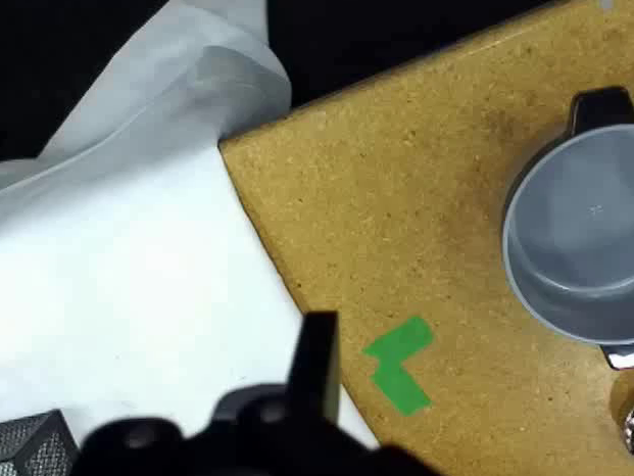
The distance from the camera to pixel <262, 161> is 18.5 inches.
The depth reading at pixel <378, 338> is 19.6 inches.
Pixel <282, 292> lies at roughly 19.4 inches from the camera.
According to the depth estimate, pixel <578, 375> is 19.1 inches from the camera.
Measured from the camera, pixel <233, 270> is 19.4 inches away.
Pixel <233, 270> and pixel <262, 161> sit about 2.9 inches from each other.
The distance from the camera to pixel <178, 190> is 19.0 inches.
